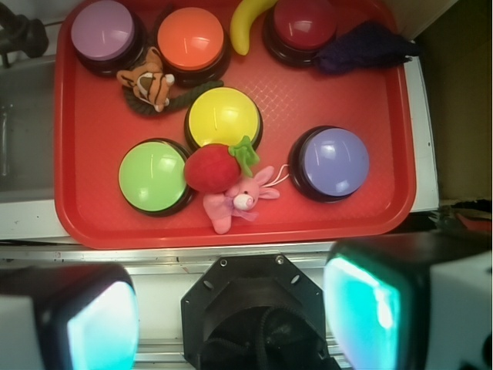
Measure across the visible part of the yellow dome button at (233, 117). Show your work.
Real span ≈ 7.7 cm
Edge pixels: (185, 119), (260, 116)
Span in the image = √((260 − 185)² + (119 − 116)²) = 75 px
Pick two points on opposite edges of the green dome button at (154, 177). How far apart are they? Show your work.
Real span ≈ 7.9 cm
Edge pixels: (149, 139), (160, 216)
Span in the image = √((160 − 149)² + (216 − 139)²) = 78 px
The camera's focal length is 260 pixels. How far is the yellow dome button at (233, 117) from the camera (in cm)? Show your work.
Distance = focal length × real span ÷ span in the image = 260 × 7.7 ÷ 75 = 26.7 cm
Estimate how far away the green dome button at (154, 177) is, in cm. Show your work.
Distance = focal length × real span ÷ span in the image = 260 × 7.9 ÷ 78 = 26.3 cm
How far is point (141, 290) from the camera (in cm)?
27.6
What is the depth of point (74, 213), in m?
0.275
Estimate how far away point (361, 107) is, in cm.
30.3
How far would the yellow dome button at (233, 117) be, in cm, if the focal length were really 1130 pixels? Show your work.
Distance = focal length × real span ÷ span in the image = 1130 × 7.7 ÷ 75 = 116.0 cm
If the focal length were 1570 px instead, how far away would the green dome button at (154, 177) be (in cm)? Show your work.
Distance = focal length × real span ÷ span in the image = 1570 × 7.9 ÷ 78 = 159.0 cm
